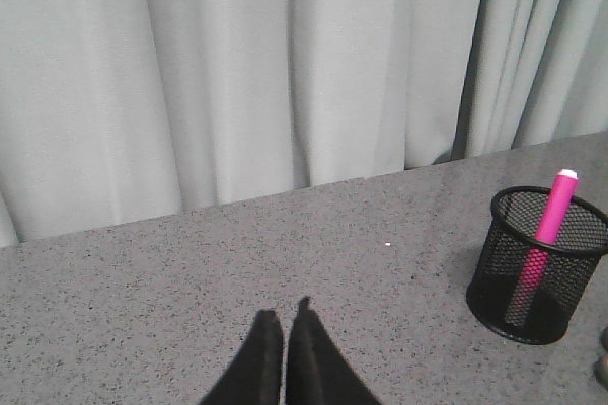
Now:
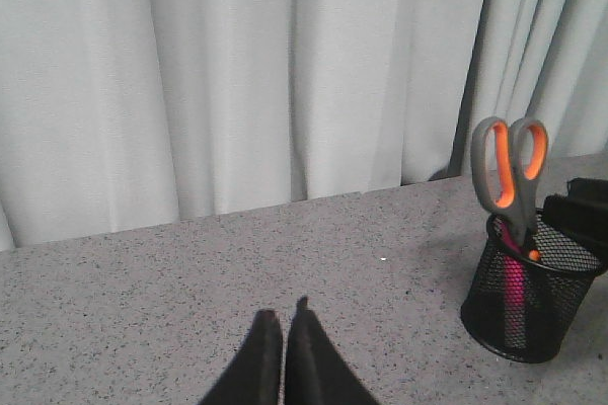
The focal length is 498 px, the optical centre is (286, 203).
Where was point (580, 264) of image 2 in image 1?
[586, 243]
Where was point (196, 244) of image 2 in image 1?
[199, 235]
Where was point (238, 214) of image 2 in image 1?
[241, 203]
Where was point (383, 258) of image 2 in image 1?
[388, 244]
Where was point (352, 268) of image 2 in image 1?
[356, 255]
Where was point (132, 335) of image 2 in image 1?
[138, 327]
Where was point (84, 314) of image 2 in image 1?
[90, 307]
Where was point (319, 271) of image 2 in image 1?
[324, 259]
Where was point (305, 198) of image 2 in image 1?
[308, 185]
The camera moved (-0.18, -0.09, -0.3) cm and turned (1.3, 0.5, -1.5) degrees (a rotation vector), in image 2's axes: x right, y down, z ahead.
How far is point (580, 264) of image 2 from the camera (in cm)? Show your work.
Same point in image 1: (586, 243)
Lens distortion: small
Without the rotation = (586, 243) rotated by (-1.3, -0.5, 1.5) degrees = (579, 262)
Shift in y = 262 - 264 = -2 px, too small to triangulate
Depth by eye ≈ 38.9 cm
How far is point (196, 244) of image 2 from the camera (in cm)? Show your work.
Same point in image 1: (199, 235)
Lens distortion: small
Without the rotation = (199, 235) rotated by (-1.3, -0.5, 1.5) degrees = (193, 244)
Shift in x = 193 - 196 = -3 px, too small to triangulate
Depth by eye ≈ 50.5 cm
